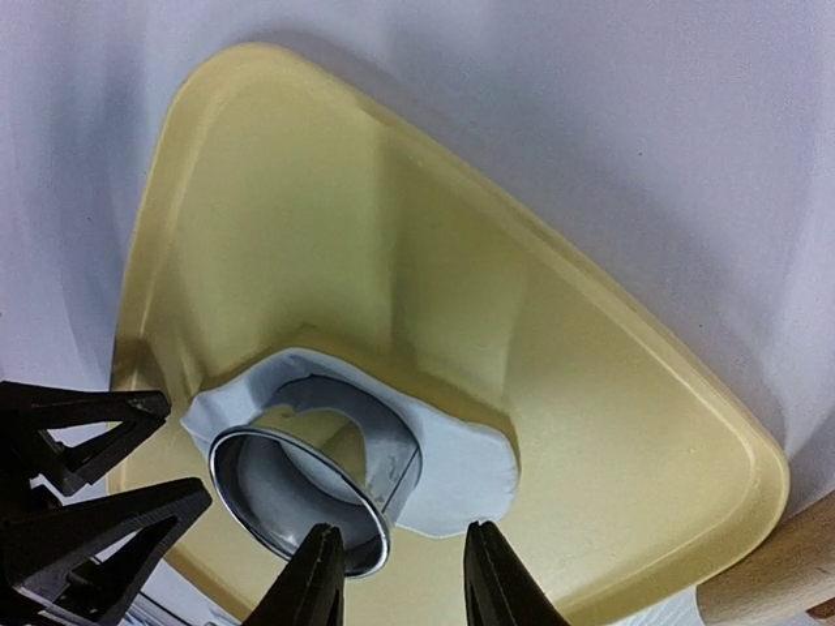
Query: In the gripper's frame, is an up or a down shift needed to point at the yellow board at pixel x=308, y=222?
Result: It's up.
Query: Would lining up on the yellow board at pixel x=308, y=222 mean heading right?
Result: No.
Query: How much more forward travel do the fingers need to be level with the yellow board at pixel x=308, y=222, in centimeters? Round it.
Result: The yellow board at pixel x=308, y=222: 6 cm.
